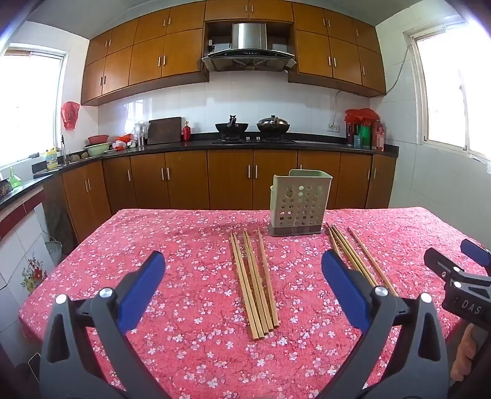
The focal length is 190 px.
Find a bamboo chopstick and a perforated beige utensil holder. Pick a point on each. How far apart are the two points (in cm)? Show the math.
Bamboo chopstick: at (261, 243), depth ≈ 38.7 cm
Perforated beige utensil holder: at (299, 194), depth ≈ 39.0 cm
Gap across the image ≈ 13.0 cm
Depth gap = 39.0 − 38.7 = 0.3 cm
Total distance = √(gap across the image² + depth gap²) = √(13.0² + 0.3²) = 13.0 cm
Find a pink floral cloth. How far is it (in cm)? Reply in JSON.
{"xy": [191, 338], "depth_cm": 18.0}
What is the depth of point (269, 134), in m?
1.69
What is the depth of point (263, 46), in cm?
138.3
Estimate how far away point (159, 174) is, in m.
1.54
